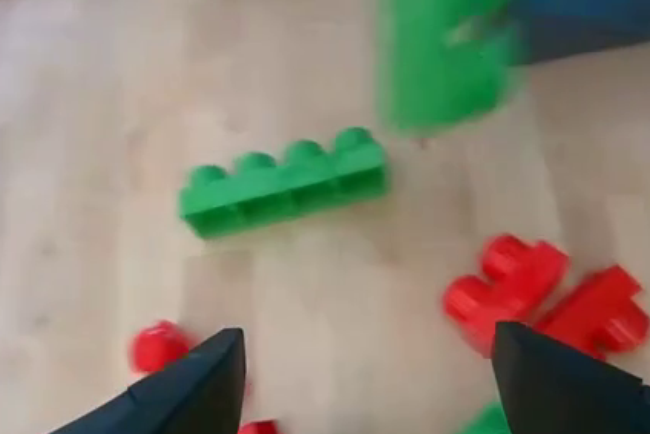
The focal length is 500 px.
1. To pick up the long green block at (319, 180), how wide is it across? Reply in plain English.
The span of the long green block at (319, 180) from edge to edge is 4 cm.
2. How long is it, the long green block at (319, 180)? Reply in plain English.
At its longest, the long green block at (319, 180) measures roughly 13 cm.
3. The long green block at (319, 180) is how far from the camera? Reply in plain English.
The long green block at (319, 180) appears at a camera distance of 29 cm.
